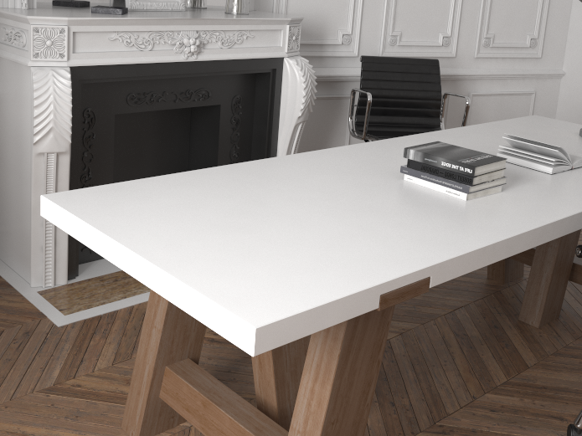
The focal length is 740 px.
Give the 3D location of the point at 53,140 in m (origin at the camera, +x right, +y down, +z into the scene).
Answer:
(-0.94, -0.31, 2.89)

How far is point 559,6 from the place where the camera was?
5.08m

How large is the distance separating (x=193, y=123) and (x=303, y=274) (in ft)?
7.87

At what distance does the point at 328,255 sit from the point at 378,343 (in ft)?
0.84

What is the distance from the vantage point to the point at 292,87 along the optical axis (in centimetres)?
375

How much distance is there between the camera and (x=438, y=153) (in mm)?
2342

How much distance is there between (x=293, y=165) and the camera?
2480 millimetres

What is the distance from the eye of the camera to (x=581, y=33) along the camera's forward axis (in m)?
5.12

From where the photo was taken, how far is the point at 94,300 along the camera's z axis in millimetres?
3087

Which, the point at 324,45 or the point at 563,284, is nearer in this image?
the point at 563,284

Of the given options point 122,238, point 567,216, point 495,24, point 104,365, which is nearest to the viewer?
point 122,238

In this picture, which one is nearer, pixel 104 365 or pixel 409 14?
pixel 104 365

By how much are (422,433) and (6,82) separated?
213 centimetres

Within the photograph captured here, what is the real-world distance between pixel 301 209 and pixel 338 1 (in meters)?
2.56

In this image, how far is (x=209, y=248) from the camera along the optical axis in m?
1.74

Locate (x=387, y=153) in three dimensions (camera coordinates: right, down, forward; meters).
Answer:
(0.35, -0.24, 2.73)

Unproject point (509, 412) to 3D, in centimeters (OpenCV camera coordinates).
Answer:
(72, 64, 259)

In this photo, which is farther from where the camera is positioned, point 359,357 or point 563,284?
point 563,284

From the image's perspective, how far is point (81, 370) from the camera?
2.61 metres

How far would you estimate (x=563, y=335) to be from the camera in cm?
315

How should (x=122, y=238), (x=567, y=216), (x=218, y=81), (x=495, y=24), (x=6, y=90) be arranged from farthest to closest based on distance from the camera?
(x=495, y=24) > (x=218, y=81) > (x=6, y=90) > (x=567, y=216) > (x=122, y=238)

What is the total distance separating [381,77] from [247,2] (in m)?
0.97

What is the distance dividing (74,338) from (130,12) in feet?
4.89
